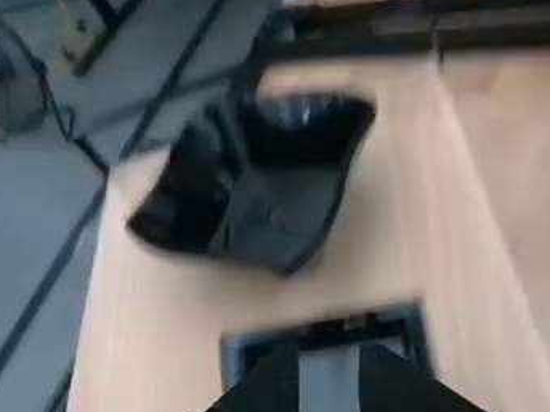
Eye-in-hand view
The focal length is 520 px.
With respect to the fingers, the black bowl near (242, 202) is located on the left.
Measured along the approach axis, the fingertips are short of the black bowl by 15.3 centimetres.
